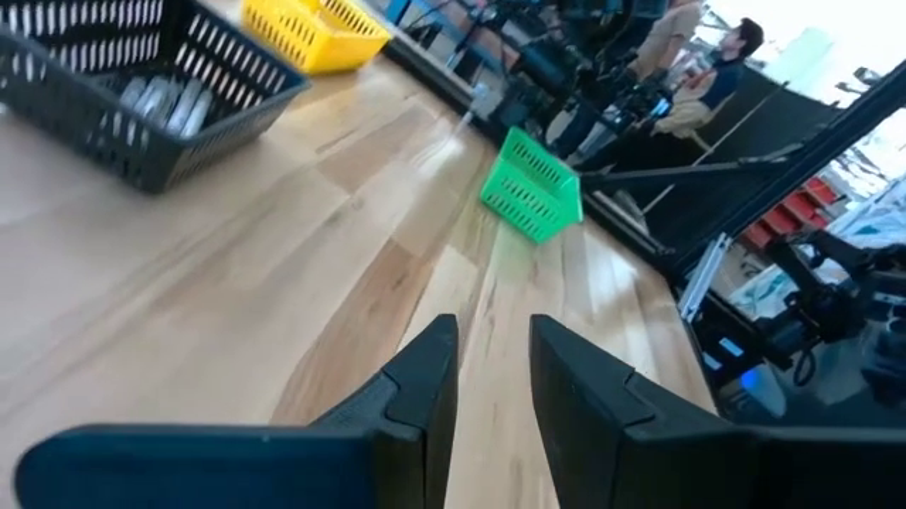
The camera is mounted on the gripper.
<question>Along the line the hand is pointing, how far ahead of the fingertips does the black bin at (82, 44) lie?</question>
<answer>190mm</answer>
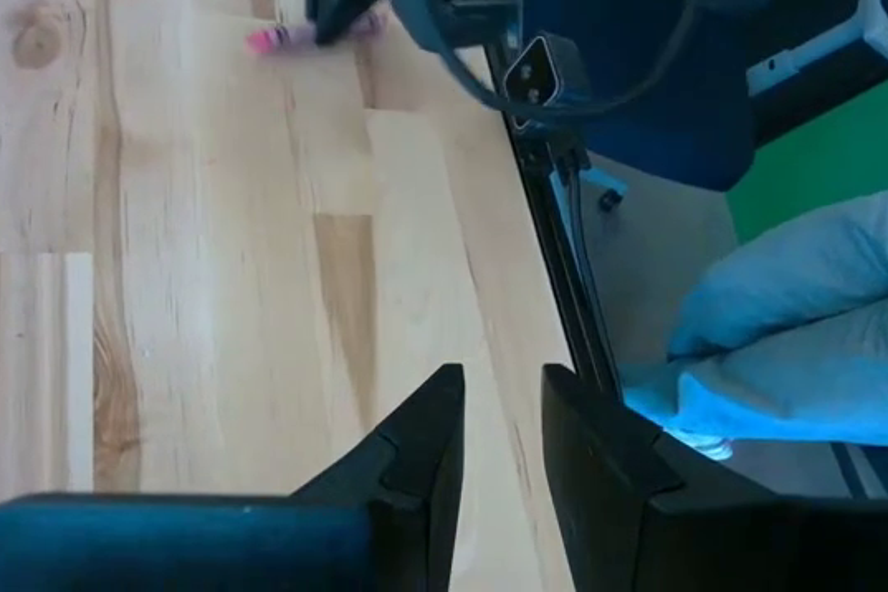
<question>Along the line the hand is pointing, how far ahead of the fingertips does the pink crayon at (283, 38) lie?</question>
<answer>241mm</answer>
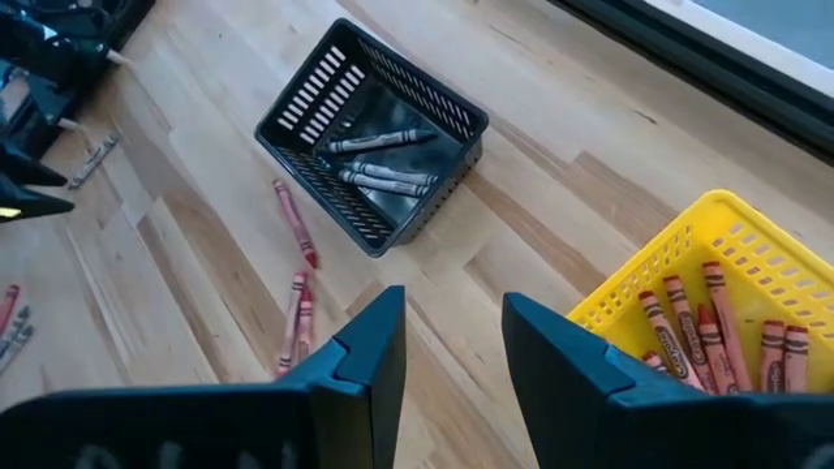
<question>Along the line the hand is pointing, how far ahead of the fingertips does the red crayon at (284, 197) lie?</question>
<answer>265mm</answer>
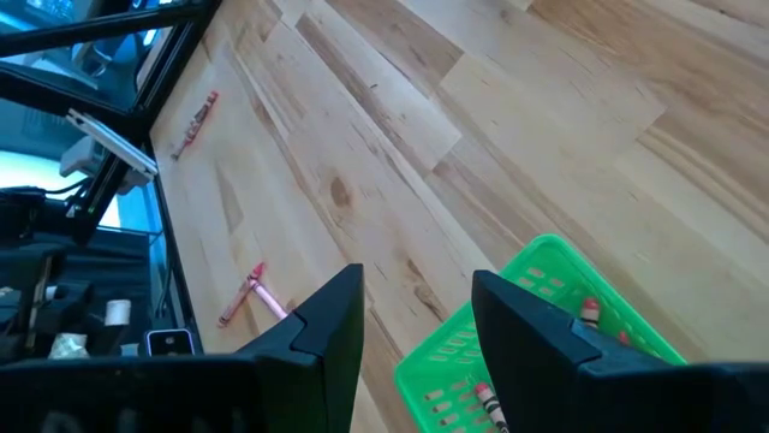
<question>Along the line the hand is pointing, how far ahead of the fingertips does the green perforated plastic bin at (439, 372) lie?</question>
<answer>80mm</answer>
